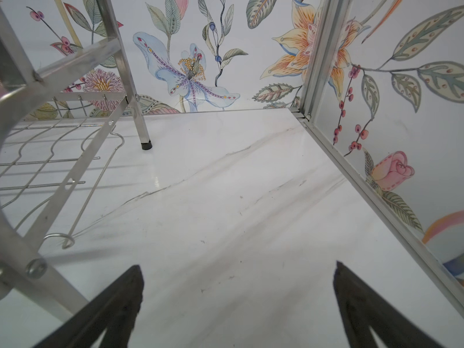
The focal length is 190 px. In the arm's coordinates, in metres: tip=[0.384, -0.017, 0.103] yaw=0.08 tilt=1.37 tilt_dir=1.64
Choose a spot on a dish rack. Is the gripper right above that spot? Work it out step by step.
Dish rack: pixel (5, 251)
Where the gripper would land: (230, 334)
Gap right in the image ≈ -0.111 m
Gap up in the image ≈ 0.008 m
Image right, in the arm's axes = (cos(yaw), sin(yaw)) = (cos(0.08), sin(0.08)) = (0.997, 0.080)
Image up, in the arm's axes = (-sin(yaw), cos(yaw)) = (-0.080, 0.997)
Move = gap right * image right + gap up * image up = -0.111 * (0.997, 0.080) + 0.008 * (-0.080, 0.997) = (-0.111, -0.001) m
Target = tip + move = (0.384, -0.017) + (-0.111, -0.001) = (0.273, -0.018) m
Length of the move = sqrt((-0.111)^2 + (-0.001)^2) = 0.111 m
Lined up (within 0.02 m)? 0.111 >= 0.02, so no
